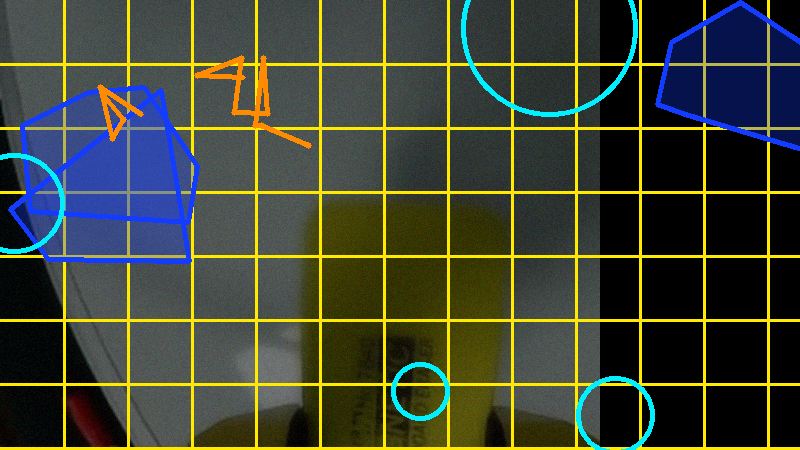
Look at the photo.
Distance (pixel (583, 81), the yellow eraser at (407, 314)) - 0.15 metres
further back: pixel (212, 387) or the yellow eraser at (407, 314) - pixel (212, 387)
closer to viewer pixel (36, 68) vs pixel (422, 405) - pixel (422, 405)
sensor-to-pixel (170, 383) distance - 0.22 metres
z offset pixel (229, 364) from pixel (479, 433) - 0.12 metres
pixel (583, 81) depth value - 0.17 metres
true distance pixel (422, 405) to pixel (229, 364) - 0.13 metres
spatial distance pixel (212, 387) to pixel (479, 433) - 0.15 metres
